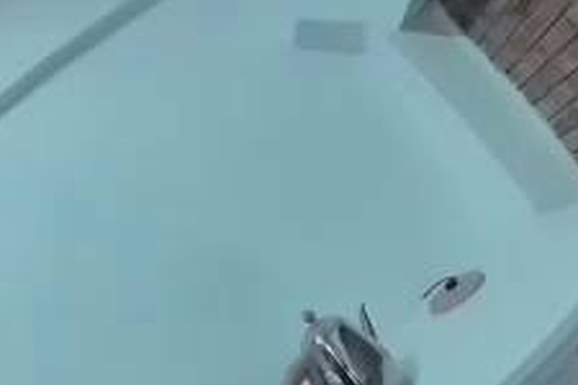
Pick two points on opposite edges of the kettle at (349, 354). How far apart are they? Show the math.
Real size ≈ 15.6 cm
Edge pixels: (296, 360), (386, 350)
Size in the image = √((386 − 296)² + (360 − 350)²) = 91 px
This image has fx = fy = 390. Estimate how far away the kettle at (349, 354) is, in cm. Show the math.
Distance from the camera = focal length × real size ÷ size in the image = 390 × 15.6 ÷ 91 = 66.9 cm
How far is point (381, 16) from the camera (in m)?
1.038
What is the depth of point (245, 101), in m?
1.207
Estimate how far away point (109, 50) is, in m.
1.311
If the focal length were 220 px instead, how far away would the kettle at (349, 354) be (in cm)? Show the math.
Distance from the camera = focal length × real size ÷ size in the image = 220 × 15.6 ÷ 91 = 37.7 cm
